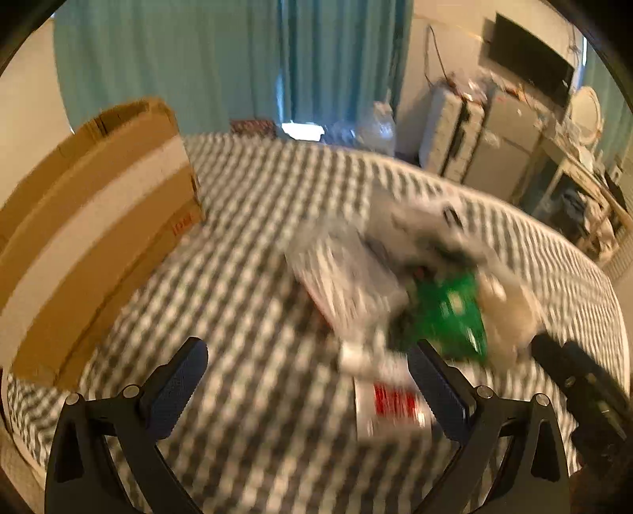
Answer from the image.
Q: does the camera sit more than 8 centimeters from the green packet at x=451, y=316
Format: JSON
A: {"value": true}
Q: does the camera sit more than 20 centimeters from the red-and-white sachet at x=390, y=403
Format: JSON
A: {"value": false}
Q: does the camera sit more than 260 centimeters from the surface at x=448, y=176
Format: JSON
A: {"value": false}
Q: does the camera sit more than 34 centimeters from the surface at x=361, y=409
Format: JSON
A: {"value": false}
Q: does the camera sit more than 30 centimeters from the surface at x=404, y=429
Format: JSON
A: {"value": false}
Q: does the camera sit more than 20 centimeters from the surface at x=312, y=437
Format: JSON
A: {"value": false}
